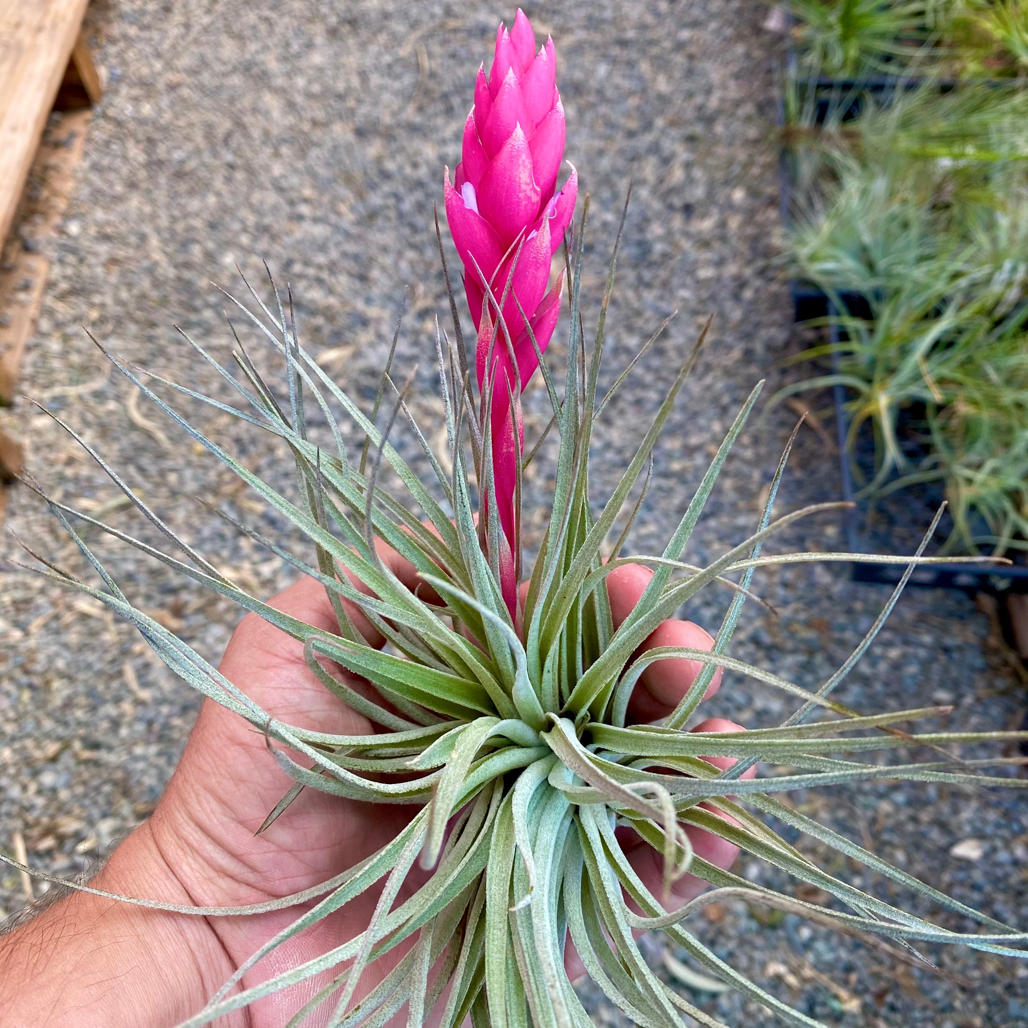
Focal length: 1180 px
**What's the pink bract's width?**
2.5 centimetres

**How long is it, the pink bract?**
13.5 centimetres

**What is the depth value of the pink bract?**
27.0 centimetres

